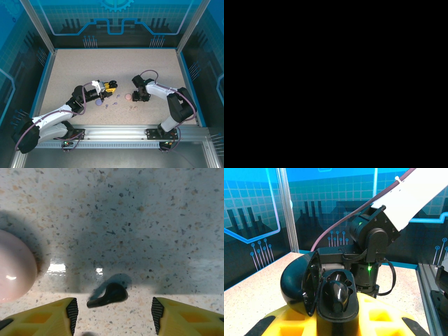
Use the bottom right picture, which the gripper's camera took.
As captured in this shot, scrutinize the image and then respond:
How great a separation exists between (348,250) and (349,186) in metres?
0.502

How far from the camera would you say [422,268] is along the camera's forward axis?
610mm

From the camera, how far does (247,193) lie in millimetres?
609

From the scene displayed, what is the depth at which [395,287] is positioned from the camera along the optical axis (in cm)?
50.2

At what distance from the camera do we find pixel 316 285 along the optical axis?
0.249 ft

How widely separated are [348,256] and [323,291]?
170 millimetres

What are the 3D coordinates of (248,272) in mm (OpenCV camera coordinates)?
(-421, 101, 648)

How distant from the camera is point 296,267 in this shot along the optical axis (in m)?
0.068

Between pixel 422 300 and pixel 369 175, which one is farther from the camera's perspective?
pixel 369 175

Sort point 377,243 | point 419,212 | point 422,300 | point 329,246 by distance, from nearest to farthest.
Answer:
point 377,243 < point 422,300 < point 419,212 < point 329,246

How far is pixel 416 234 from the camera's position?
2.016ft

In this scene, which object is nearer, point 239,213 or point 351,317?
point 351,317

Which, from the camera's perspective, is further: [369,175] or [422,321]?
[369,175]

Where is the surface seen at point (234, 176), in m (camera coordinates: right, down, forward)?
(-0.417, -0.309, 0.552)

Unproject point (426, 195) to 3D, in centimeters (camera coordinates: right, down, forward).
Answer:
(14.5, -9.0, 21.4)

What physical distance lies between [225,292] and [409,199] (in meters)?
0.675

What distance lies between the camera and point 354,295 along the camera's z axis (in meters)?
0.069

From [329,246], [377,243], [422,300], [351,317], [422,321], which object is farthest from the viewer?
[329,246]

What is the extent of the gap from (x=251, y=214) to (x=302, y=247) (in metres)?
0.360

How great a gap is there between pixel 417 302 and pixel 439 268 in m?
0.144

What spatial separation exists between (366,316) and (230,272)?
69.5cm

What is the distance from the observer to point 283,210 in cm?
80.9

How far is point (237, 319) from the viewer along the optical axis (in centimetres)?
40.7
